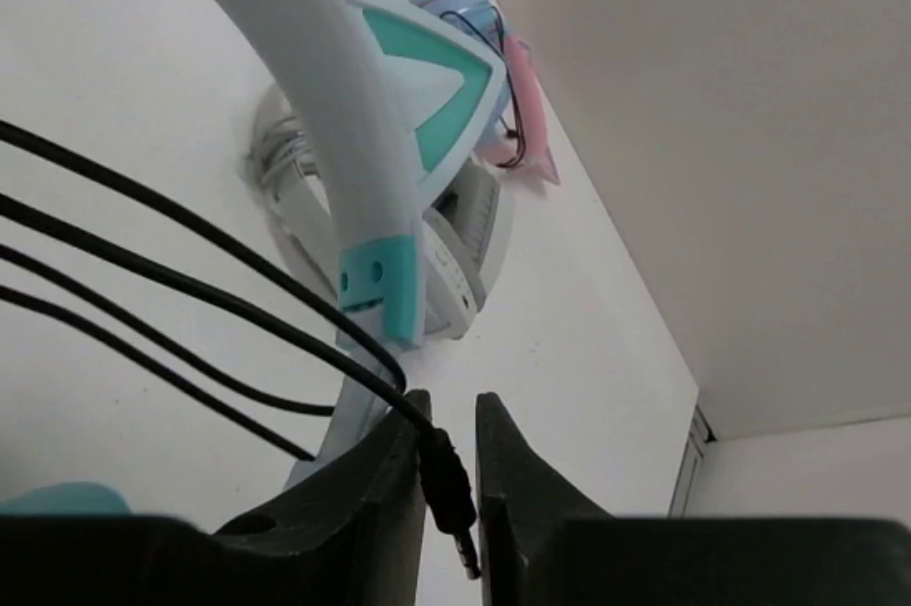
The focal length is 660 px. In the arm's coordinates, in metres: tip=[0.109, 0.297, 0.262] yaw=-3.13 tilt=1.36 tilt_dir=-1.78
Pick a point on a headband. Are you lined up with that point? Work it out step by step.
Headband: pixel (321, 78)
Spot straight below the gripper: (81, 500)
Offset right in the image ~ -0.048 m (as if seen from straight overhead; perspective puts the point's pixel right of the landing spot)
Offset up in the image ~ 0.058 m
Image right, in the arm's axes = (cos(yaw), sin(yaw)) = (cos(-3.13), sin(-3.13)) = (-1.000, -0.012)
Image up, in the arm's axes = (-sin(yaw), cos(yaw)) = (0.012, -1.000)
Move = offset right * image right + offset up * image up = -0.048 * (-1.000, -0.012) + 0.058 * (0.012, -1.000) = (0.049, -0.057) m
New position = tip + move = (0.109, 0.297) + (0.049, -0.057) = (0.158, 0.240) m
Length of the move = sqrt(0.049**2 + (-0.057)**2) = 0.075 m
Lined up (within 0.02 m)? 0.075 >= 0.02, so no
